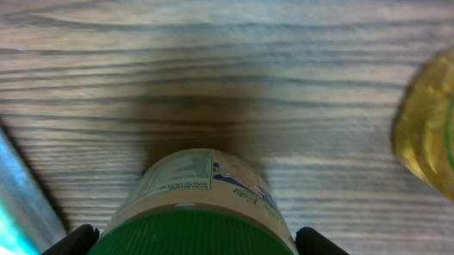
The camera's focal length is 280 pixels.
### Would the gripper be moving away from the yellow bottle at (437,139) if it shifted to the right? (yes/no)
No.

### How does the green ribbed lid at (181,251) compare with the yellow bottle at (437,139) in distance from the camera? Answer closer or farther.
Closer.

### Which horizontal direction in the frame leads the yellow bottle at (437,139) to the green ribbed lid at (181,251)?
Left.

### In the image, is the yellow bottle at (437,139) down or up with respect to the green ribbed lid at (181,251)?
Up.

